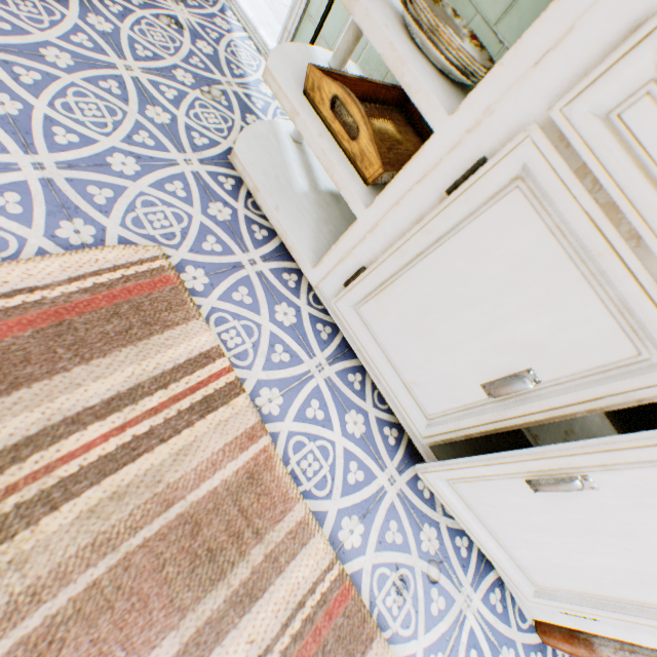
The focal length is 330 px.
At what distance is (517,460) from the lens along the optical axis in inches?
30.5

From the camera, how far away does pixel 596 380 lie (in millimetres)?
694

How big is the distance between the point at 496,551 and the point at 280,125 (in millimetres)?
1753

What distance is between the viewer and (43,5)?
114 cm

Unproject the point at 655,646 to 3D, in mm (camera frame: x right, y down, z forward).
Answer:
(826, 802, 830)

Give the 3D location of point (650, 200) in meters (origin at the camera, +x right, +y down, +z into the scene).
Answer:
(0.53, -0.21, 0.54)

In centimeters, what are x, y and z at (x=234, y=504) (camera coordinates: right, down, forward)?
(-23, 43, 79)

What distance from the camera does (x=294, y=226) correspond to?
1189 millimetres

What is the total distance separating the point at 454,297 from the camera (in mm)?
839

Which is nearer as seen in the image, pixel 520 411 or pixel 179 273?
pixel 520 411

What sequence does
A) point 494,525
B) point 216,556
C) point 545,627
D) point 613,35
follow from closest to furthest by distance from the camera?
1. point 613,35
2. point 216,556
3. point 494,525
4. point 545,627

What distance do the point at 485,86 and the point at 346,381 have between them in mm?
877

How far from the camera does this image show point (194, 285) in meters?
1.01

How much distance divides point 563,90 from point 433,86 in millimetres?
274

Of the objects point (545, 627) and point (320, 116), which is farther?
point (545, 627)

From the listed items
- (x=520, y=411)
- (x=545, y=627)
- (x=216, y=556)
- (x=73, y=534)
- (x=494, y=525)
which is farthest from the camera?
(x=545, y=627)

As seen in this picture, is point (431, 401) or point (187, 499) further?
point (431, 401)

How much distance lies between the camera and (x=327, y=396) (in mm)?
1097

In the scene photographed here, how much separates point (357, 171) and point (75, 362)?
88 cm

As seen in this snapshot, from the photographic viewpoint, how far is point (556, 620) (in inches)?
39.5

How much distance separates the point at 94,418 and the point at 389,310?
0.79 metres

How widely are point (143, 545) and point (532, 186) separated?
3.50ft

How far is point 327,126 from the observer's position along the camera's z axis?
986mm
